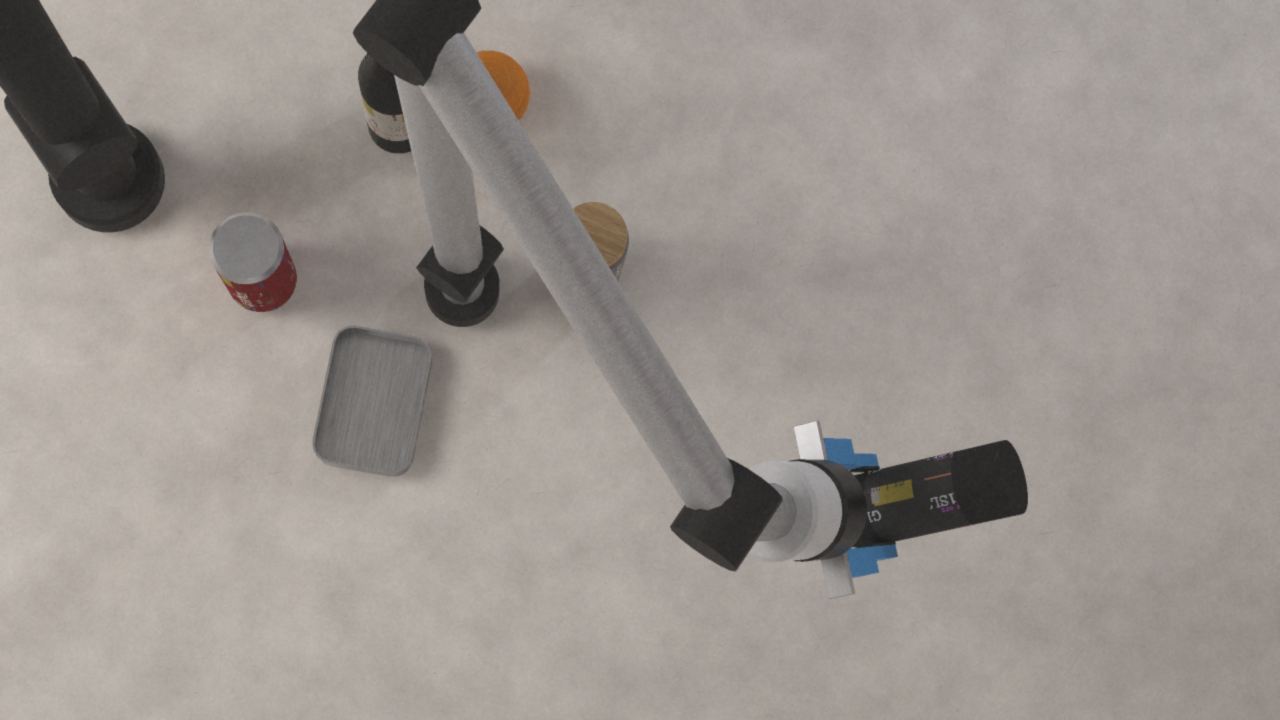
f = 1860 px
Query: How far is the tray located at (372, 401) from where the picture was taken (m)?
Result: roughly 1.76m
Query: Which of point (353, 329) and the bottle located at (943, 493) is at the greater distance from the camera?
Result: point (353, 329)
Query: How far into the scene is point (95, 195), counting from the camera (m)?
Result: roughly 1.72m
Query: Measure the can located at (253, 261) to the bottle located at (943, 493), straight line. Report lengths in m.
Result: roughly 0.64m
